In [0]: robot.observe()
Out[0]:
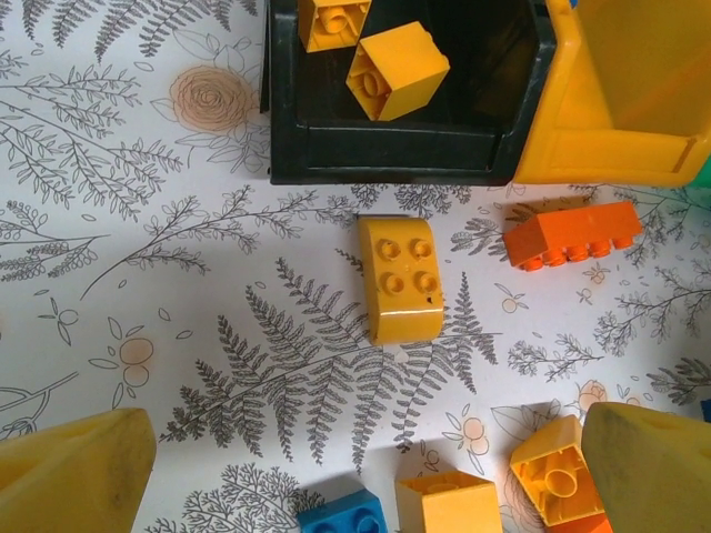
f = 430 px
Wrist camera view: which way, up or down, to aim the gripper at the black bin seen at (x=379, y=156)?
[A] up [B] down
[A] up
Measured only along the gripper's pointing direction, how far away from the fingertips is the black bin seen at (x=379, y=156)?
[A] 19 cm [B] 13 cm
[B] 13 cm
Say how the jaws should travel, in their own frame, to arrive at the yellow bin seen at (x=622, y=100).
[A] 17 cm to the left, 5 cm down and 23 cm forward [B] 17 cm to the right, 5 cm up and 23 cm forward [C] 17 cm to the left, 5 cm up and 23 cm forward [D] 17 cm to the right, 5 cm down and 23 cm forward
[B] 17 cm to the right, 5 cm up and 23 cm forward
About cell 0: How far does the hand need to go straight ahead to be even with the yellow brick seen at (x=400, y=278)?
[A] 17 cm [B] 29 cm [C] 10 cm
[C] 10 cm
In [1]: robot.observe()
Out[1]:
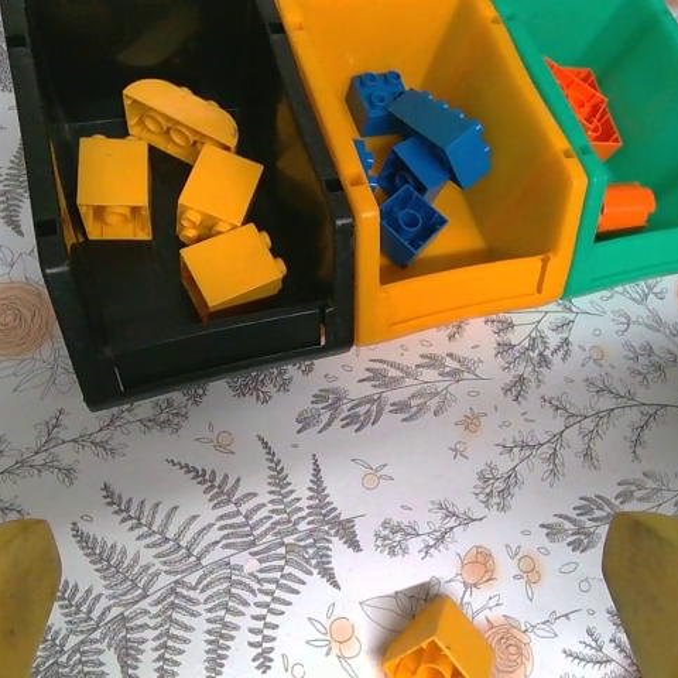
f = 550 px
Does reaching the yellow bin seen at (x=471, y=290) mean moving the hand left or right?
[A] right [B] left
[A] right
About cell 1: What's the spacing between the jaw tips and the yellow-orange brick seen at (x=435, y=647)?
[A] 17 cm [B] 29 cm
[A] 17 cm
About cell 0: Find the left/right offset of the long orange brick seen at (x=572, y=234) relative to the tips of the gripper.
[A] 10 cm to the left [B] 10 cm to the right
[B] 10 cm to the right
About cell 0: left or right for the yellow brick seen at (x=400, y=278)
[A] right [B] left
[A] right
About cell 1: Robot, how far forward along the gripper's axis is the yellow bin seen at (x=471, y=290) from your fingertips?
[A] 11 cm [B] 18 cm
[B] 18 cm
